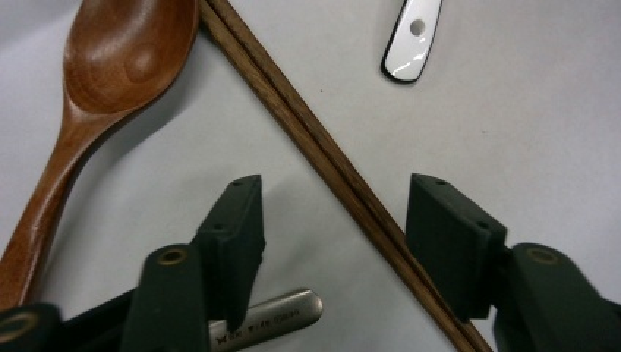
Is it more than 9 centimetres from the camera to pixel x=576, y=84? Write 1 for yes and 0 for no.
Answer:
1
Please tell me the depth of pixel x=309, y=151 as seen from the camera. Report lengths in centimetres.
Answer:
about 12.1 centimetres
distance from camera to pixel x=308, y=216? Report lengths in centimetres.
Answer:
about 12.1 centimetres
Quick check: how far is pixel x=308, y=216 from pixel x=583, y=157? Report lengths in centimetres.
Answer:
about 12.7 centimetres
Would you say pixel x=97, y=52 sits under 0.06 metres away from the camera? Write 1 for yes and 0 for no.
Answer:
0
